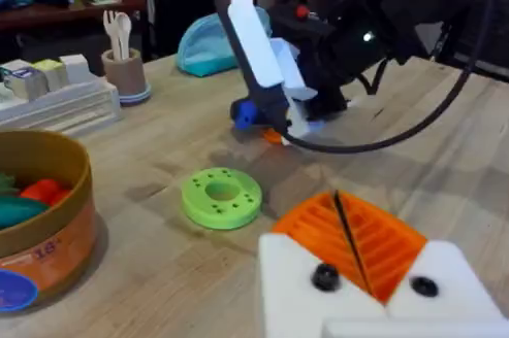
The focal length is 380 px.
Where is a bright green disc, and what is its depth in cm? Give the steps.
Pixel: (221, 192)
Endpoints: (183, 198), (261, 198)
Span in pixels = 261 - 183 = 78 px
Physical span: about 8.4 cm
Depth = focal length * physical span / span in pixels = 380 * 8.4 / 78 = 40.9 cm
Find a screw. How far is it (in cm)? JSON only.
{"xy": [327, 277], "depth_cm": 11.9}
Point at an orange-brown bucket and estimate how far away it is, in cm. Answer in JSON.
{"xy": [6, 268], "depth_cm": 26.2}
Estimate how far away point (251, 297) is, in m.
0.332
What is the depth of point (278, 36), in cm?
83.6
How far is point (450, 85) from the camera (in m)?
0.747
